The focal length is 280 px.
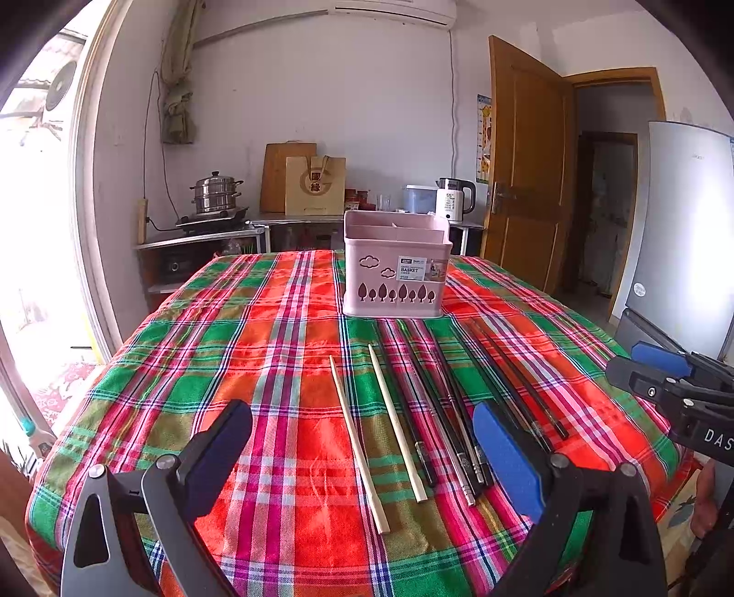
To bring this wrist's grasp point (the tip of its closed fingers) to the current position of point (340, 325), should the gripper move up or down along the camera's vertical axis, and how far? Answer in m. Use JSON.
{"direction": "up", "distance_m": 0.030}

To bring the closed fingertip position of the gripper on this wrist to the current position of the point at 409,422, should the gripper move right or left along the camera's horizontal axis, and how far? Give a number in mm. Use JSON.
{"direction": "right", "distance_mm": 39}

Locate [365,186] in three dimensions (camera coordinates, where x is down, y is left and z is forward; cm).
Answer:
(-83.6, -1.3, 160.5)

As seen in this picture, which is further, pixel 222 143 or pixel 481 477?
pixel 222 143

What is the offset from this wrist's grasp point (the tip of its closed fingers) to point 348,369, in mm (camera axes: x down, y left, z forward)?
(15, 15, 158)

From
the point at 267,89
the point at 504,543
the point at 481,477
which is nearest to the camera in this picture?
the point at 504,543

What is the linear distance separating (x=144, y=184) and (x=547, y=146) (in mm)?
2334

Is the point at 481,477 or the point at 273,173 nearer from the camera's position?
the point at 481,477

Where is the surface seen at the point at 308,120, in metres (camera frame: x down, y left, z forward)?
(-1.219, 0.331, 1.368)

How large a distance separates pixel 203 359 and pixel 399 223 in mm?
348

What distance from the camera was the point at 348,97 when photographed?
1.33m

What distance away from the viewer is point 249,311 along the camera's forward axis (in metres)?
0.39

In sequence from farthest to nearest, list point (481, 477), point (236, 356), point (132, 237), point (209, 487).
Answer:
point (132, 237) > point (236, 356) > point (481, 477) > point (209, 487)

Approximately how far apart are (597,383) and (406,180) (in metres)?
1.67

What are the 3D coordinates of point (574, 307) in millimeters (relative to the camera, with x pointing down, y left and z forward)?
(-142, -2179, 2319)

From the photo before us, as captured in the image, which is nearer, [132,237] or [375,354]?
[375,354]

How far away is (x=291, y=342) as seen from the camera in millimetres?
328

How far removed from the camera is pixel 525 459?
66mm

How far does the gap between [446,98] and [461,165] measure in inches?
19.64

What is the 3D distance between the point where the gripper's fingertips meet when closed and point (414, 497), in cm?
9.5

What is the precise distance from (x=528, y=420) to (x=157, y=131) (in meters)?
1.91

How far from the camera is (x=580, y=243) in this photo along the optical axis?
2.53 meters

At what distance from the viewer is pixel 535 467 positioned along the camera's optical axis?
0.06 m

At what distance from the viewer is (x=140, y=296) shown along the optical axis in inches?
45.29

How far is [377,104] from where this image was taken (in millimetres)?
1369

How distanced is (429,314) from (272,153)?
154.2 centimetres

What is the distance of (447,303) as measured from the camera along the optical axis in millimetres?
451
